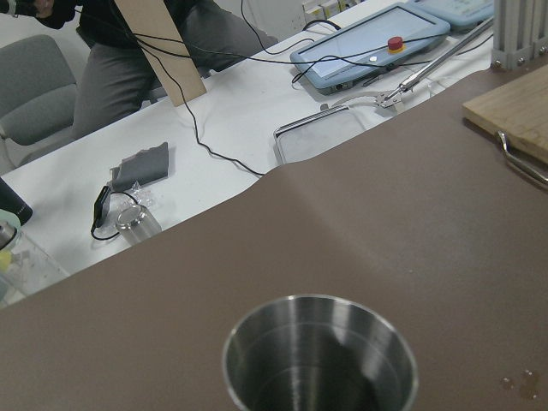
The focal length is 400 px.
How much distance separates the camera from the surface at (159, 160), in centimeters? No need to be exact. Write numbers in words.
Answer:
Eighty-one centimetres
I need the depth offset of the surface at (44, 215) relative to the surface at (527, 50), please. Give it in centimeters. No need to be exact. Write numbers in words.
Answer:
Thirty-four centimetres
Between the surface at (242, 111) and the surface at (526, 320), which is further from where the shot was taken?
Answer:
The surface at (242, 111)
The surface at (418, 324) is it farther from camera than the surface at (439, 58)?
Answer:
No
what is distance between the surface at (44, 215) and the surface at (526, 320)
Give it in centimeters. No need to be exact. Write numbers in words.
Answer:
Eighty-six centimetres
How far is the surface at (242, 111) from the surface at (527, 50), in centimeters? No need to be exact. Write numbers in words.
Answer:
Fifty-five centimetres
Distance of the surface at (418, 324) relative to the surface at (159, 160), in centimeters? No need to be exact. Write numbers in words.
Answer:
Sixty-three centimetres
